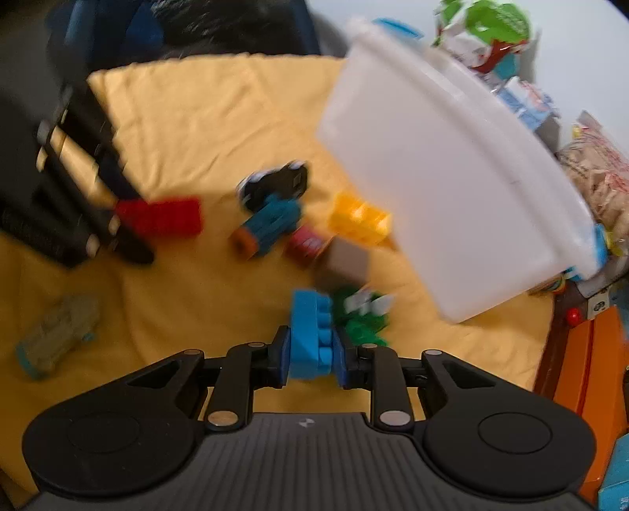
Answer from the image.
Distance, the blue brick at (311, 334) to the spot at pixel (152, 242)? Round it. 12 cm
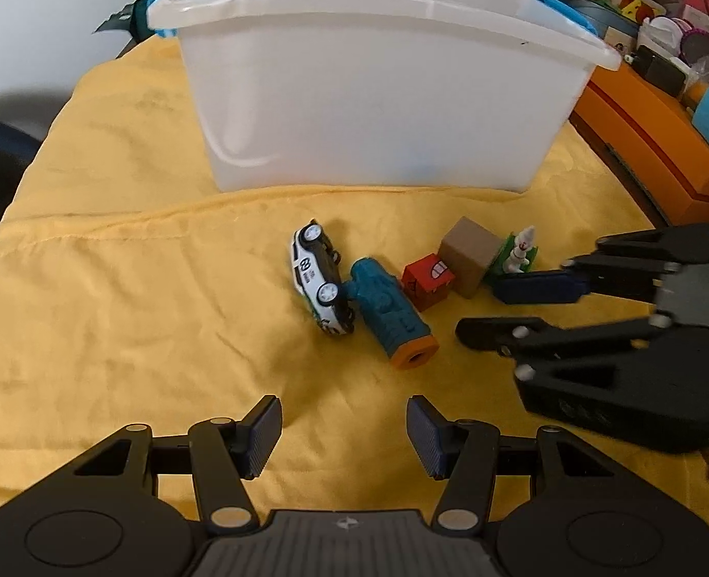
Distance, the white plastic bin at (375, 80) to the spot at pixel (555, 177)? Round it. 19 cm
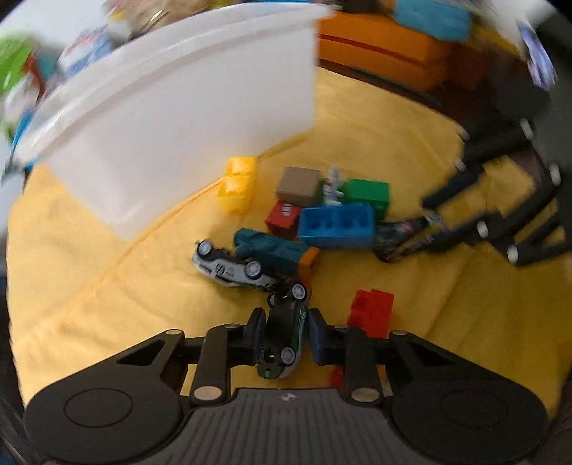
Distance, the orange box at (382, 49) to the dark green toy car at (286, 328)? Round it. 42 cm
